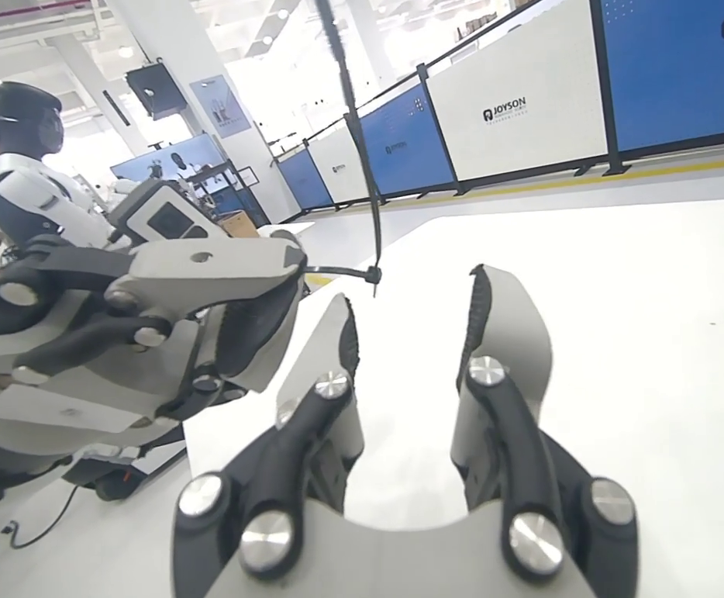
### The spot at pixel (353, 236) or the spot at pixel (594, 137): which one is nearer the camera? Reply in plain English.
Weighing the spot at pixel (353, 236) against the spot at pixel (594, 137) for camera distance, the nearer is the spot at pixel (594, 137).

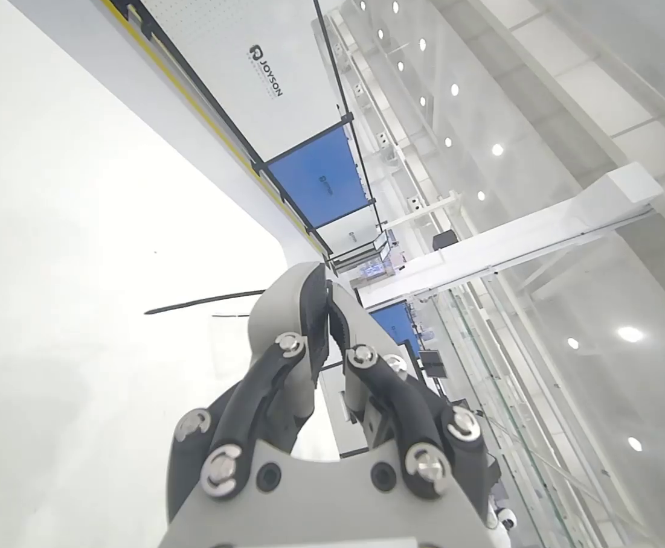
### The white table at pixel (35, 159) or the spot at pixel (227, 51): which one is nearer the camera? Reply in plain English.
Weighing the white table at pixel (35, 159) against the spot at pixel (227, 51) for camera distance, the nearer is the white table at pixel (35, 159).

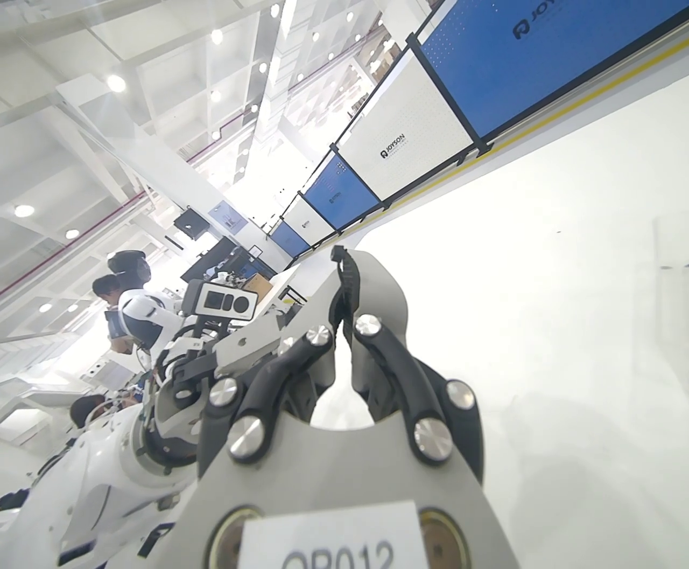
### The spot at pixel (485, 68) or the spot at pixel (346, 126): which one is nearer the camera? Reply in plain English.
Weighing the spot at pixel (485, 68) against the spot at pixel (346, 126) for camera distance, the nearer is the spot at pixel (485, 68).

